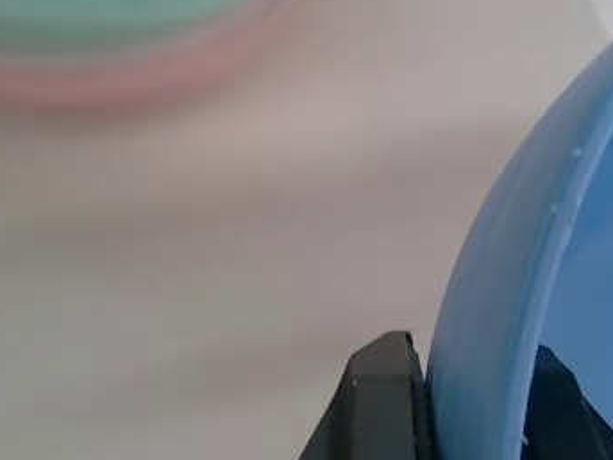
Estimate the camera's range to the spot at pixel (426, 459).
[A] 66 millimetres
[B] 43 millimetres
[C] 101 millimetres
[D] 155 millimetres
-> [A]
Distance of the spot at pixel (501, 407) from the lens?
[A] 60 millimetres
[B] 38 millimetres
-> [A]
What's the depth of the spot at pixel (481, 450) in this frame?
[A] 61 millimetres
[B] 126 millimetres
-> [A]
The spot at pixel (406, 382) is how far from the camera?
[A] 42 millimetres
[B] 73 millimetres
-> [B]
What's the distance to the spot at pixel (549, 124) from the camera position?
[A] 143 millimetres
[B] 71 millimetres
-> [B]
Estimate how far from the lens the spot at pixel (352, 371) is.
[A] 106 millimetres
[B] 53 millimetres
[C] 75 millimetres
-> [C]
